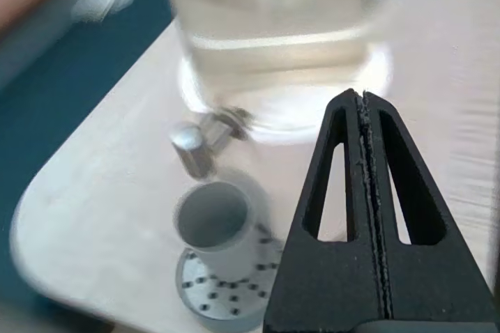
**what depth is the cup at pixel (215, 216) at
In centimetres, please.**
Close to 46.0 centimeters.

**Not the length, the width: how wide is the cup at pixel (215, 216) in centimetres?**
Just about 7.0 centimeters.

